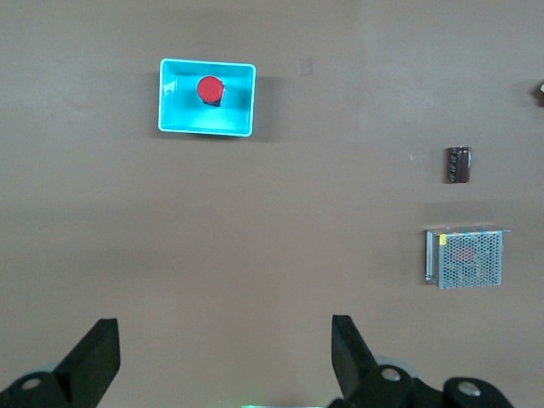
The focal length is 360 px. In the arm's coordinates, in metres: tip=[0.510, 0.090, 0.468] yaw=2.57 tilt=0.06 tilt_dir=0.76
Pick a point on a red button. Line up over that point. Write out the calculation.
Red button: pixel (209, 86)
Where the gripper would land: (248, 185)
Offset right in the picture ≈ -0.052 m
Offset up in the picture ≈ 0.158 m
Picture right, in the arm's axes = (cos(yaw), sin(yaw)) = (cos(2.57), sin(2.57)) = (-0.841, 0.541)
Picture up, in the arm's axes = (-sin(yaw), cos(yaw)) = (-0.541, -0.841)
Move = offset right × picture right + offset up × picture up = -0.052 × (-0.841, 0.541) + 0.158 × (-0.541, -0.841) = (-0.042, -0.161) m
Goal = tip + move = (0.510, 0.090) + (-0.042, -0.161) = (0.468, -0.071) m
Distance to move = √((-0.042)² + (-0.161)²) = 0.166 m
Lined up already (within 0.02 m)? 0.166 ≥ 0.02, so no
